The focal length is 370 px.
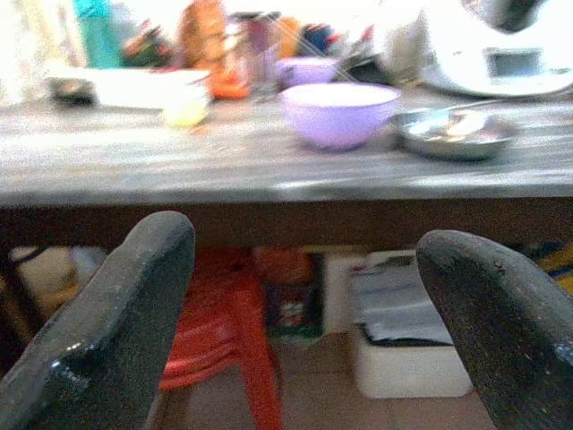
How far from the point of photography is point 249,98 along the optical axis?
2.449ft

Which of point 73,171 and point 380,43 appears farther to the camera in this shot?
point 380,43

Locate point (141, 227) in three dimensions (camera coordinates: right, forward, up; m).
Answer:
(-0.035, 0.086, -0.003)

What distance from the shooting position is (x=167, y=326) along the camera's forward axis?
0.081 meters

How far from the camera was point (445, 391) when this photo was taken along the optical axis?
93.9 centimetres

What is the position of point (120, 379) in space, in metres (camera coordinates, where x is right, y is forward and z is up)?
(-0.029, 0.062, -0.028)

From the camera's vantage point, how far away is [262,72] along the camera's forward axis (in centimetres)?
71.7

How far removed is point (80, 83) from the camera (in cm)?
71.9

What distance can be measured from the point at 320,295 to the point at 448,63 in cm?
67.6

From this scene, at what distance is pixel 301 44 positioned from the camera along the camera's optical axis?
904mm

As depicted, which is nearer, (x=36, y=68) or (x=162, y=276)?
(x=162, y=276)

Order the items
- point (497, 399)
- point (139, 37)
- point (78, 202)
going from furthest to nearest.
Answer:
point (139, 37) > point (78, 202) > point (497, 399)

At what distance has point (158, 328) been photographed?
7.5 cm

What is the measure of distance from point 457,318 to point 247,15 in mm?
671

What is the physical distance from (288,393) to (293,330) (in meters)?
0.206

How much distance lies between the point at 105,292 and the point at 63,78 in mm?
842

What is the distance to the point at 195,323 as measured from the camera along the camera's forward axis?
0.586 meters

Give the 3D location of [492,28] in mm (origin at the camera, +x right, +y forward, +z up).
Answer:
(409, 737, 376)

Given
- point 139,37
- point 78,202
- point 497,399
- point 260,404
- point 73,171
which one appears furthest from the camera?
point 139,37

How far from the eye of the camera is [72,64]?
929 millimetres

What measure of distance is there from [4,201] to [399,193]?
1.355 ft

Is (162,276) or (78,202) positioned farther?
(78,202)

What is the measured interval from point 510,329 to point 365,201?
320mm
